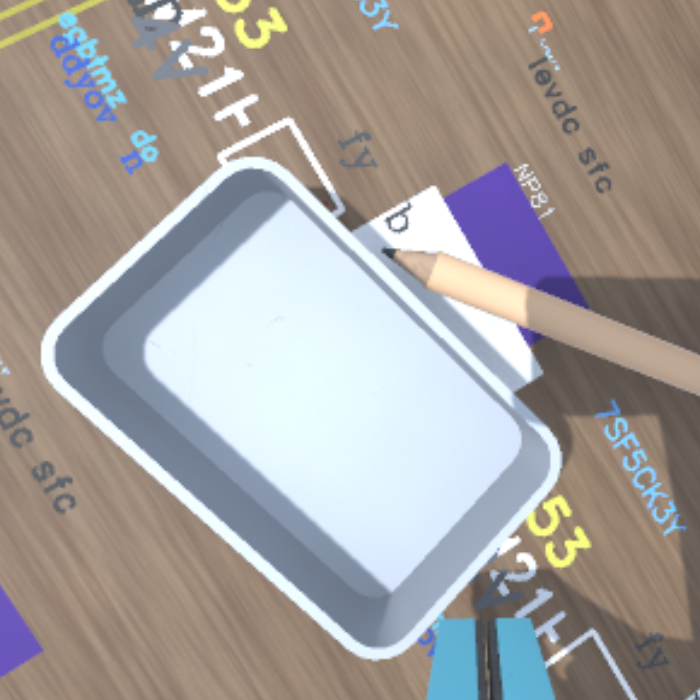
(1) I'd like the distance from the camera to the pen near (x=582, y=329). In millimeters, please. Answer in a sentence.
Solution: From the viewpoint of this photo, the pen near (x=582, y=329) is 154 mm away.
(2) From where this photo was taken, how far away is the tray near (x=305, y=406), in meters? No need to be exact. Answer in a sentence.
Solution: Relative to the camera, the tray near (x=305, y=406) sits at a depth of 0.16 m.
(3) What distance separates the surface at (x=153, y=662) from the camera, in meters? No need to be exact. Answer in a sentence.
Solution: From the lens, the surface at (x=153, y=662) is about 0.17 m away.
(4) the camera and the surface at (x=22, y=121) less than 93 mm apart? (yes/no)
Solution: no
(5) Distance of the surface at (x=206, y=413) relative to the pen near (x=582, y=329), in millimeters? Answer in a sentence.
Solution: The pen near (x=582, y=329) and the surface at (x=206, y=413) sit about 94 mm from each other.
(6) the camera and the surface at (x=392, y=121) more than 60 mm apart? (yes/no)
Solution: yes
